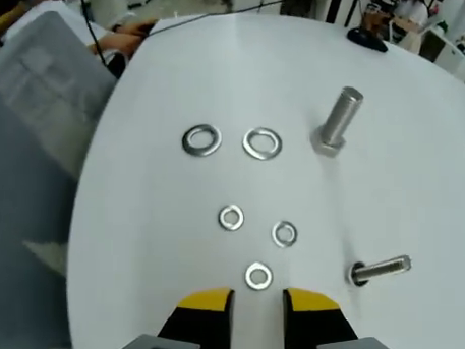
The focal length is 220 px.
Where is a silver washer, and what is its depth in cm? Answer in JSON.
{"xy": [259, 131], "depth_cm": 19.4}
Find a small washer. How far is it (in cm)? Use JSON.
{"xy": [257, 267], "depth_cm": 14.2}
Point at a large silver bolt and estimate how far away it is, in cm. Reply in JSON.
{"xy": [328, 139], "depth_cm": 17.8}
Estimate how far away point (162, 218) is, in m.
0.15
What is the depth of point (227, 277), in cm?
13.8
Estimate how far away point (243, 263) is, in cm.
14.3
